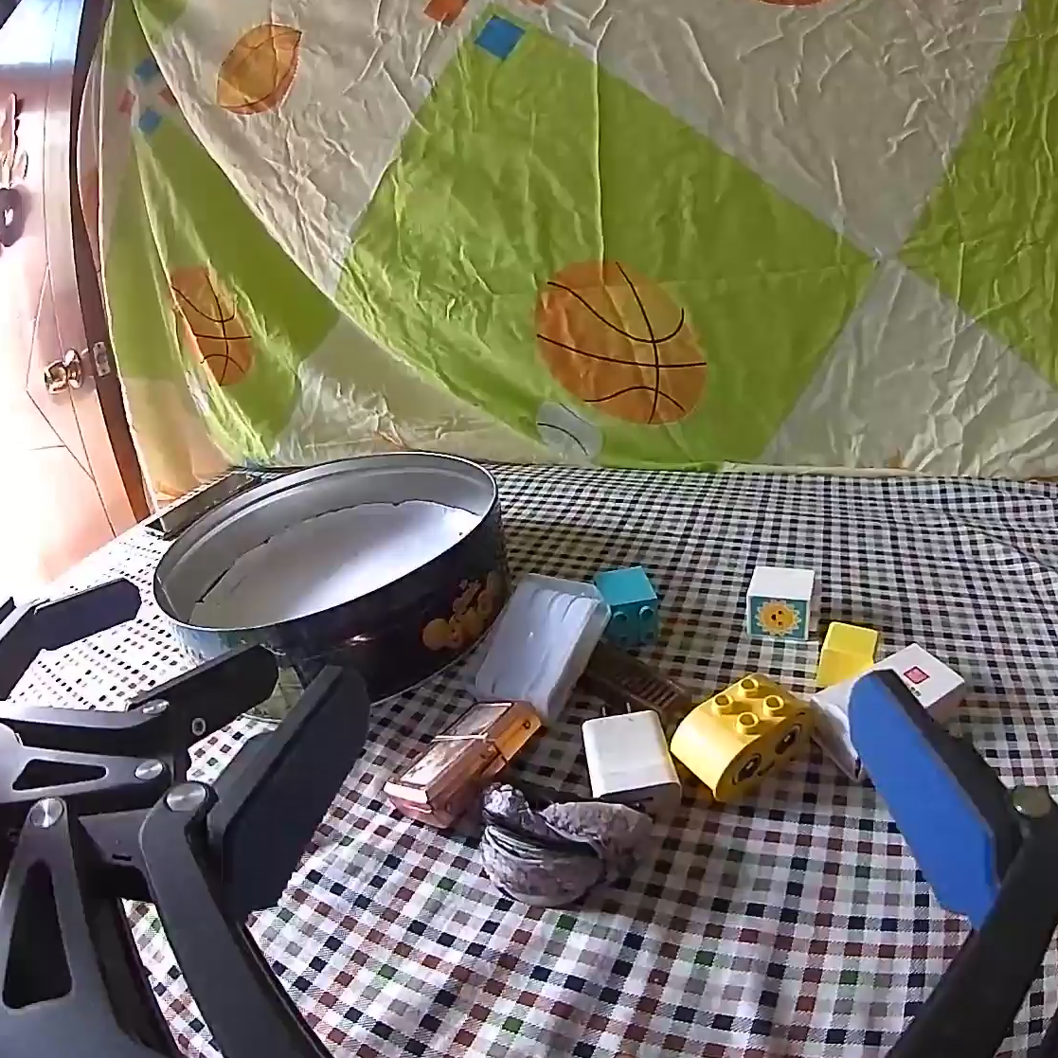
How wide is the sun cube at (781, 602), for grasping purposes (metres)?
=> 0.038 metres
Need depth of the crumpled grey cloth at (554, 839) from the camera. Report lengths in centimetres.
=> 19.3 centimetres
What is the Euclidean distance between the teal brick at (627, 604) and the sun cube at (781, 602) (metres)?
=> 0.090 metres
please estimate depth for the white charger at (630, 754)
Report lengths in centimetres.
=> 24.1 centimetres
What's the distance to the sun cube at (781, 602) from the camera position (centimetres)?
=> 32.5 centimetres
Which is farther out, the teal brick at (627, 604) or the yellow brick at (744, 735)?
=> the teal brick
